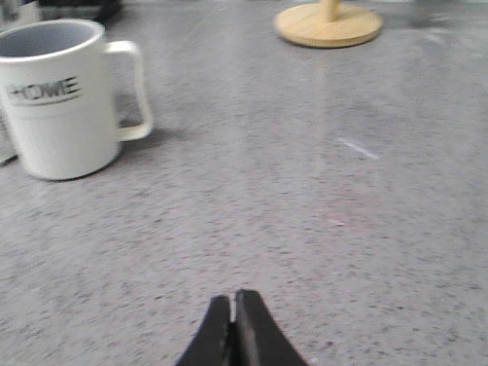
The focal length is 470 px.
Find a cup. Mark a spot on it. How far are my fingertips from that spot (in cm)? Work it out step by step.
Where the fingertips would meet: pixel (241, 330), depth ≈ 11.7 cm
Cup: pixel (47, 67), depth ≈ 29.9 cm
Forward = object depth - fingertip depth = 29.9 - 11.7 = 18.2 cm
Right of the fingertips ≈ -12.0 cm
Down from the fingertips ≈ -11.5 cm
Total distance = sqrt(forward^2 + right^2 + down^2) = sqrt(18.2^2 + (-12.0)^2 + (-11.5)^2) = 24.6 cm
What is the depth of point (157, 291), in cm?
26.2
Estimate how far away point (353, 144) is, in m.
0.37
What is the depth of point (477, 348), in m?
0.22
